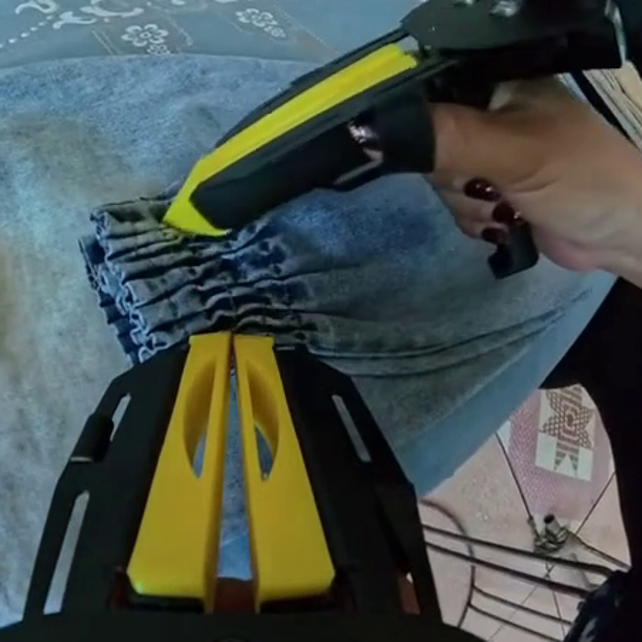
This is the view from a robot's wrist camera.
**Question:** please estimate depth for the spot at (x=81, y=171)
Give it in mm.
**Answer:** 251

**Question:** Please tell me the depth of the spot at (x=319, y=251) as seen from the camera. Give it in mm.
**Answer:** 275

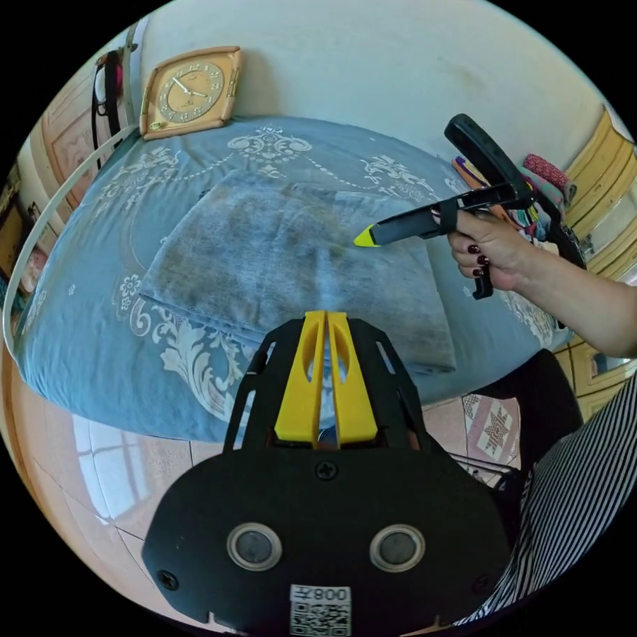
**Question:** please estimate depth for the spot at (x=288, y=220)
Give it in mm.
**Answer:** 318

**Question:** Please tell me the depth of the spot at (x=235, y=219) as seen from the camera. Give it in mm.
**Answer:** 291

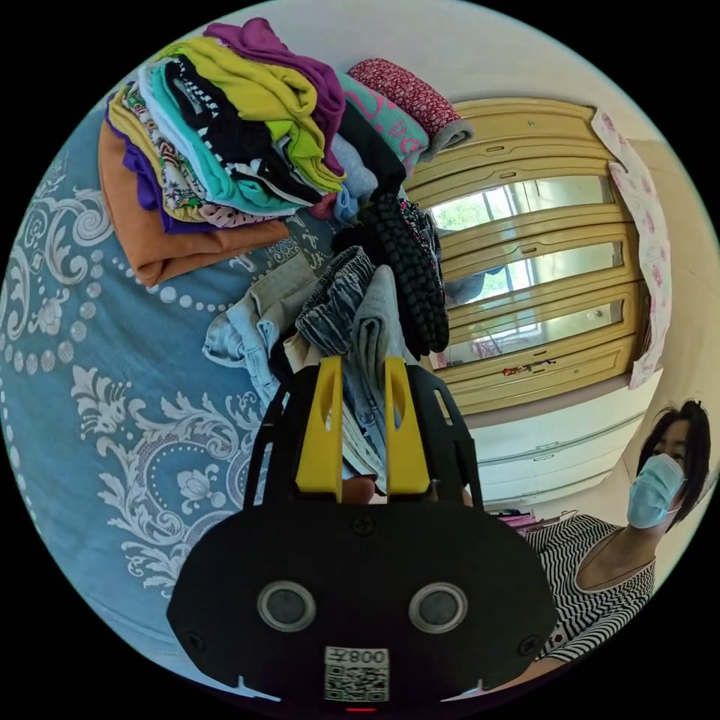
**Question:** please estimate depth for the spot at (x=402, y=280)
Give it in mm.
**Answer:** 582

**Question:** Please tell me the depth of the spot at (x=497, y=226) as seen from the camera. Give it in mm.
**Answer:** 914

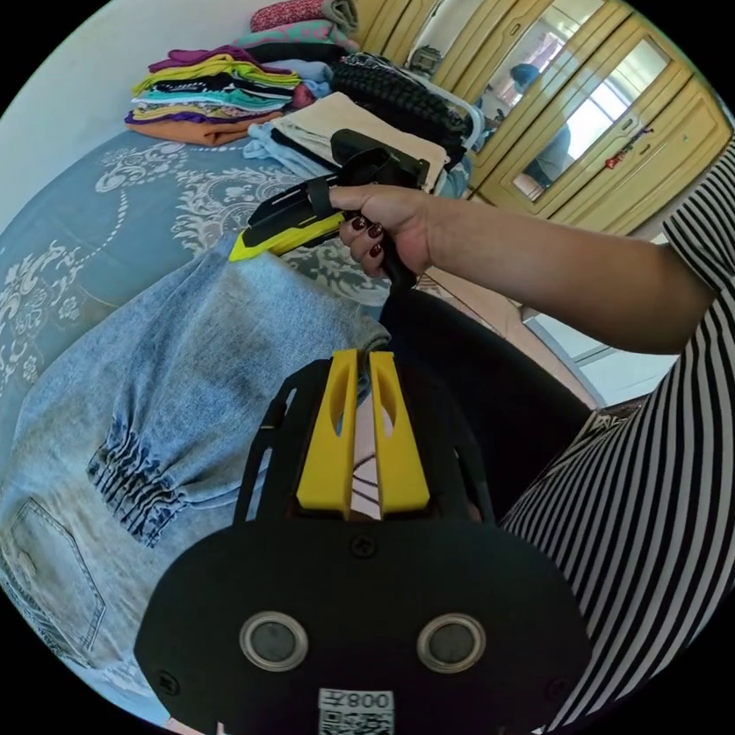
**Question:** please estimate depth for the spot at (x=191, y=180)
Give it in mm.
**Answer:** 393

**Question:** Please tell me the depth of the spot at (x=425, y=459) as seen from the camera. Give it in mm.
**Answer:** 73

